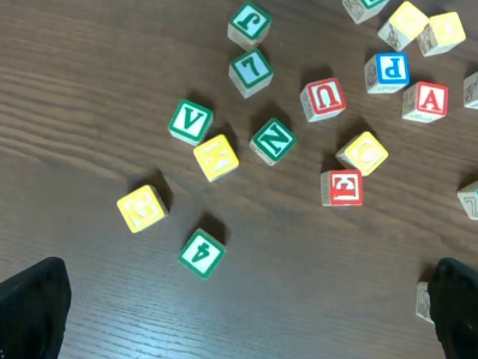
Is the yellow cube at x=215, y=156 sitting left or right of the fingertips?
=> left
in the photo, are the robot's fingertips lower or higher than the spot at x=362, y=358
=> higher
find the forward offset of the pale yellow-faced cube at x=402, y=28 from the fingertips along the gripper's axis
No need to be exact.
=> 12 inches
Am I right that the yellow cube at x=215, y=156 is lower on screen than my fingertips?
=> no
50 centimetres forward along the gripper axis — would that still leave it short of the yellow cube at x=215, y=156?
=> no
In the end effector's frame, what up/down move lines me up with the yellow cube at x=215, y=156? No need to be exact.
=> 3 inches down
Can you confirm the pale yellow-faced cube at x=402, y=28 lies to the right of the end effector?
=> yes
